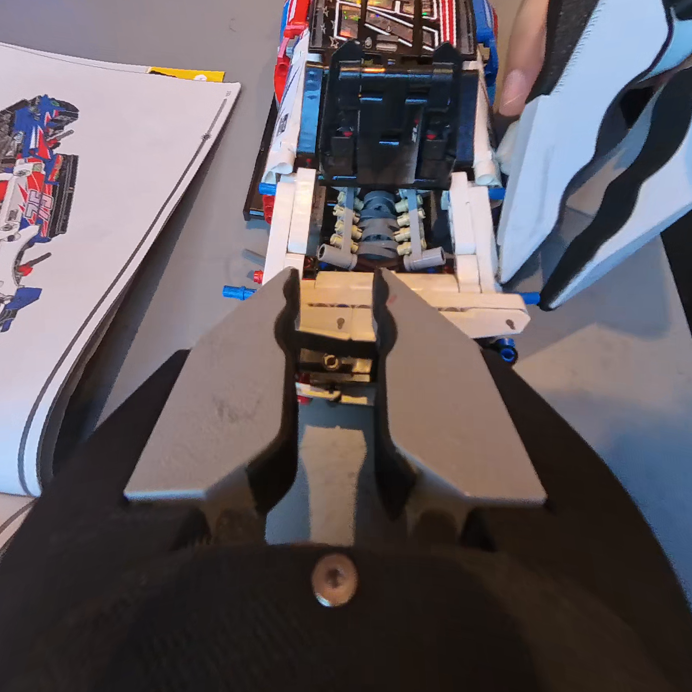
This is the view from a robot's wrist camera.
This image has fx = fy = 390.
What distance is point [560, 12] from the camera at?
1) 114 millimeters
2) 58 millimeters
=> 1
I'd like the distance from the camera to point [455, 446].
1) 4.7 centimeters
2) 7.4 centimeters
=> 2
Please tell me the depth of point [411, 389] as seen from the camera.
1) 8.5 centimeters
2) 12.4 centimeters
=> 1
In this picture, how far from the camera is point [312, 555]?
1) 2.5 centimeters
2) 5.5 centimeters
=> 2
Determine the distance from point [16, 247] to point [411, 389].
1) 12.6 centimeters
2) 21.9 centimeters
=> 2
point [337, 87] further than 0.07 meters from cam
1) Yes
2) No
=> 1
